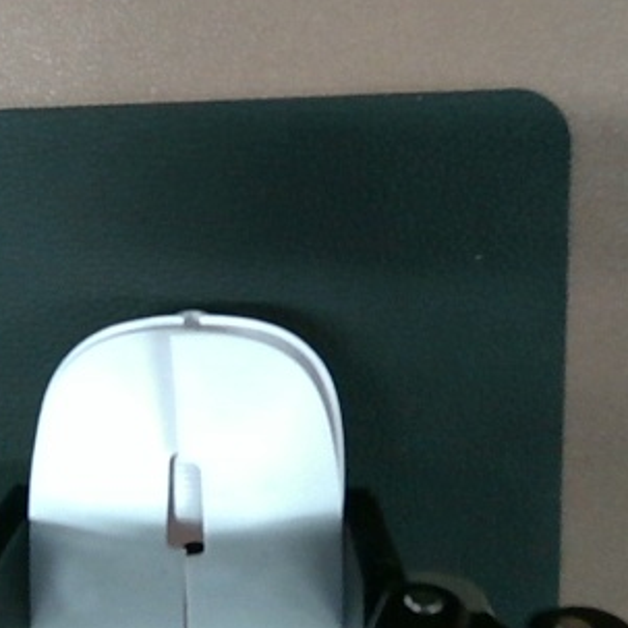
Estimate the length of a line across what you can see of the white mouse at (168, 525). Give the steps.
Real span ≈ 5.3 cm
Edge pixels: (30, 527), (341, 524)
Apparent span = √((341 - 30)² + (527 - 524)²) = 311 px
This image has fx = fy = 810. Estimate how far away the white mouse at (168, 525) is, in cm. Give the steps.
Depth = focal length × real span / apparent span = 810 × 5.3 / 311 = 13.8 cm
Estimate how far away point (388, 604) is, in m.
0.115
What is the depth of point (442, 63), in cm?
15.5
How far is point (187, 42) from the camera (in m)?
0.155
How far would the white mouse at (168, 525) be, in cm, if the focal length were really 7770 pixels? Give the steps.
Depth = focal length × real span / apparent span = 7770 × 5.3 / 311 = 132.4 cm
